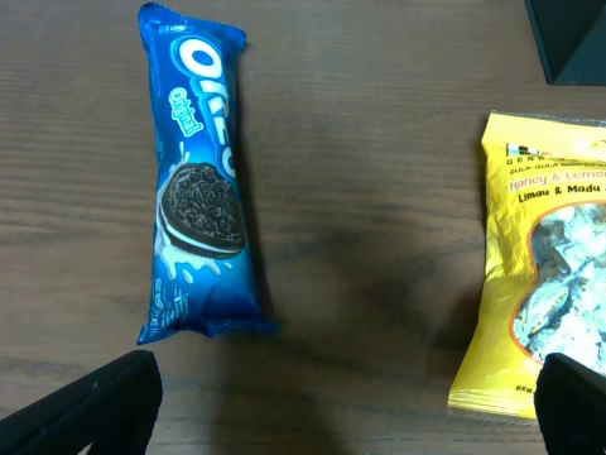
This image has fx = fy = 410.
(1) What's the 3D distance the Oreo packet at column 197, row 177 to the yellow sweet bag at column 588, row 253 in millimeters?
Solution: 173 millimetres
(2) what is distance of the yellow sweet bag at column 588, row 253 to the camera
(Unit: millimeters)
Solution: 164 millimetres
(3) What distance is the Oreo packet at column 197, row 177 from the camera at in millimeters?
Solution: 185 millimetres
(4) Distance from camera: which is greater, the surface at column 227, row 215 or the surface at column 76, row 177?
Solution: the surface at column 76, row 177
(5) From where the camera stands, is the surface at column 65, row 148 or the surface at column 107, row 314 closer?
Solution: the surface at column 107, row 314
